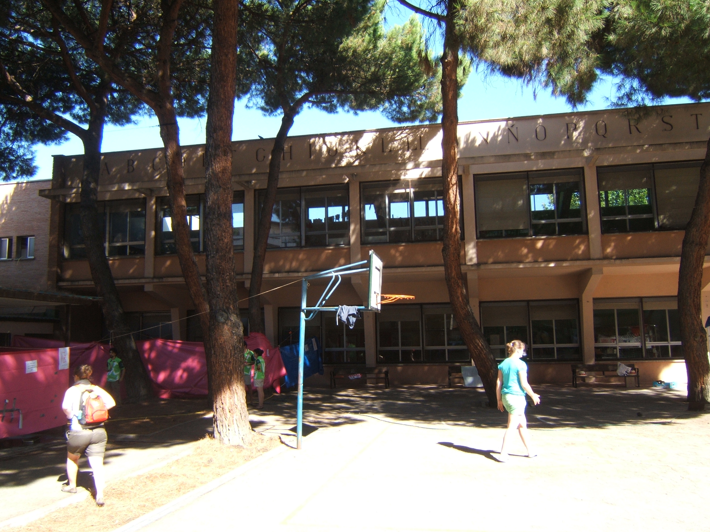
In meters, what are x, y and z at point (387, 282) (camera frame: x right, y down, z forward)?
(1.04, 0.53, 17.38)

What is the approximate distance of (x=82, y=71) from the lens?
16.4m

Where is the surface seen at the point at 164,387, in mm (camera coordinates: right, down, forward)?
(-4998, 3206, 14398)

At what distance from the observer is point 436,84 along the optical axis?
59.4ft

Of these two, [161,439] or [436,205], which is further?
[436,205]

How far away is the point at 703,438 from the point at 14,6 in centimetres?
1753

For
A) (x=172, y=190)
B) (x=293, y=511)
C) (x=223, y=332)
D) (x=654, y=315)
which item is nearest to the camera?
(x=293, y=511)

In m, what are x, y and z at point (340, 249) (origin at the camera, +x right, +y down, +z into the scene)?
(-0.45, -0.51, 16.95)

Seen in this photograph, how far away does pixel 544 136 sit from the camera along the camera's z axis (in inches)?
634

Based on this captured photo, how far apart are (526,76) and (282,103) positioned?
22.7 feet

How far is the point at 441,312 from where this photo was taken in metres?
17.6

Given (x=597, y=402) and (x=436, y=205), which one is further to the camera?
(x=436, y=205)

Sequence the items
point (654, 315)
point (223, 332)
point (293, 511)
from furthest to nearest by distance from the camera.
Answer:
point (654, 315) > point (223, 332) > point (293, 511)

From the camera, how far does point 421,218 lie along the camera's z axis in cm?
1689

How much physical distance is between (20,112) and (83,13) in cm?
541

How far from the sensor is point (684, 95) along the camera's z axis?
14.0 m

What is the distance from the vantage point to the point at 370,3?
15148 millimetres

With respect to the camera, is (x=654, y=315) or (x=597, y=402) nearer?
(x=597, y=402)

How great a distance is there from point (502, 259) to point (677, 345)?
6.04 metres

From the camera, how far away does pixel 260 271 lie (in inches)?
615

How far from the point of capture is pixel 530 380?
659 inches

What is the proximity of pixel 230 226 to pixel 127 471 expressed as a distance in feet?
13.3

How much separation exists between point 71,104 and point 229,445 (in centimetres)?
1393
